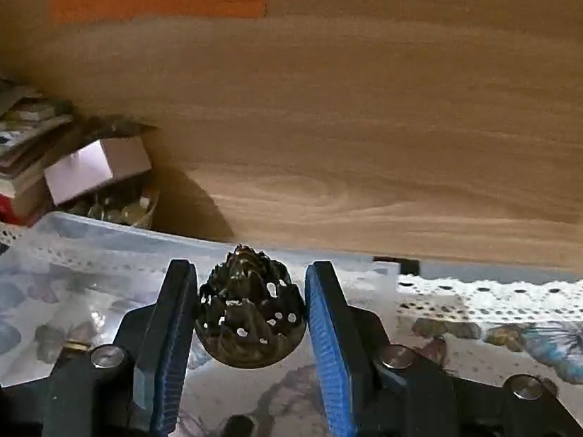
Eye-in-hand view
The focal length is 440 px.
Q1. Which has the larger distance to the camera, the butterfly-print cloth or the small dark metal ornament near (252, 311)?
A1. butterfly-print cloth

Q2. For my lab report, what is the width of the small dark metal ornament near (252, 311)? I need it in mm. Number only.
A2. 29

